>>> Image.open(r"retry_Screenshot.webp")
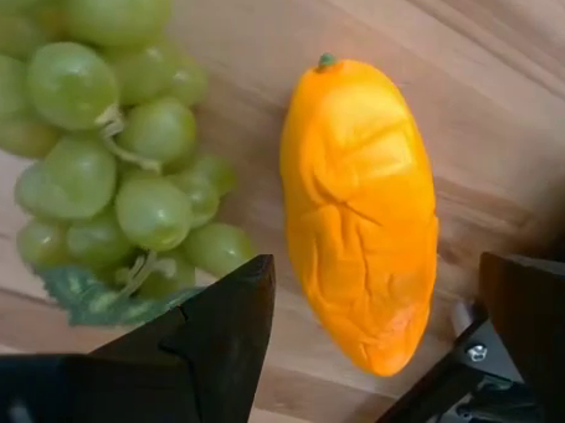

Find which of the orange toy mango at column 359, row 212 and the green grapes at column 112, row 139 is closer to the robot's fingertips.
the orange toy mango
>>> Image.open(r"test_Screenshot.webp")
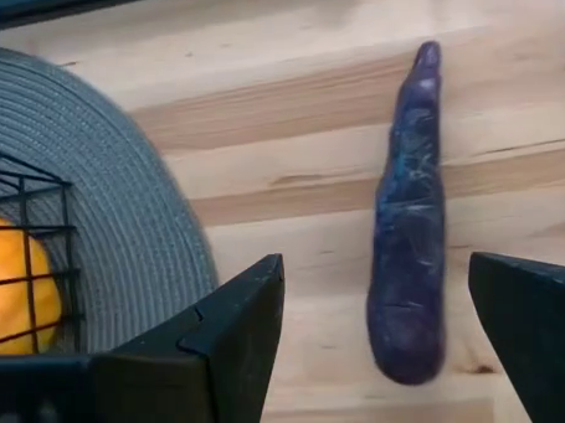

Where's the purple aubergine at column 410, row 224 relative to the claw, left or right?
right
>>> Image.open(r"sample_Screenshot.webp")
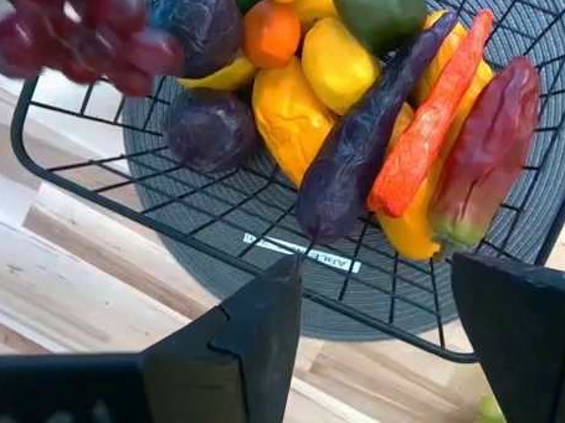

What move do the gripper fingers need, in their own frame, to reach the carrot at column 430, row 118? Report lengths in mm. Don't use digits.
right: forty-four millimetres, then up: sixteen millimetres, then forward: one hundred fifty-two millimetres
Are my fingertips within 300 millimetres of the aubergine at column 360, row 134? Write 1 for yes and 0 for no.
1
